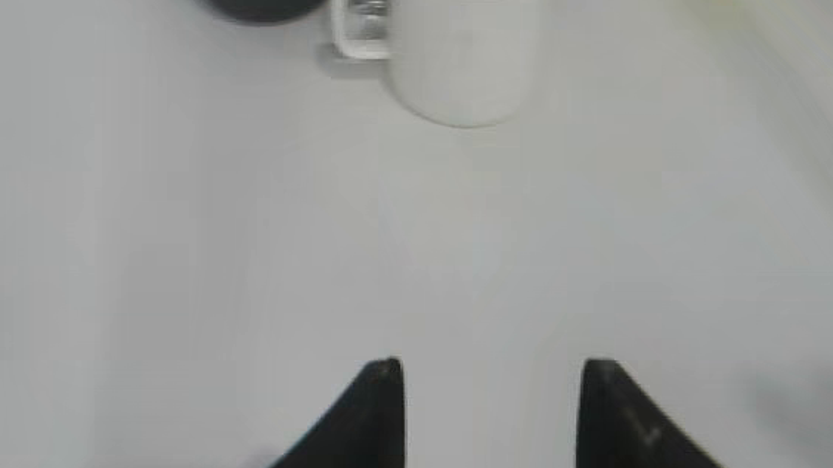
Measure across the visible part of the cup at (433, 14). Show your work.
Actual size ≈ 11.2 cm
Opposite edges: (331, 11), (542, 19)
Apparent size = √((542 - 331)² + (19 - 11)²) = 211 px
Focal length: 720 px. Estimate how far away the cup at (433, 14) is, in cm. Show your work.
Depth = focal length × actual size / apparent size = 720 × 11.2 / 211 = 38.2 cm
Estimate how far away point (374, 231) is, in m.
0.36
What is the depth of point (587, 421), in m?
0.11
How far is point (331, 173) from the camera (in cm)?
38.5
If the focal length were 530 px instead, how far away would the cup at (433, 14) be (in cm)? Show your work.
Depth = focal length × actual size / apparent size = 530 × 11.2 / 211 = 28.1 cm
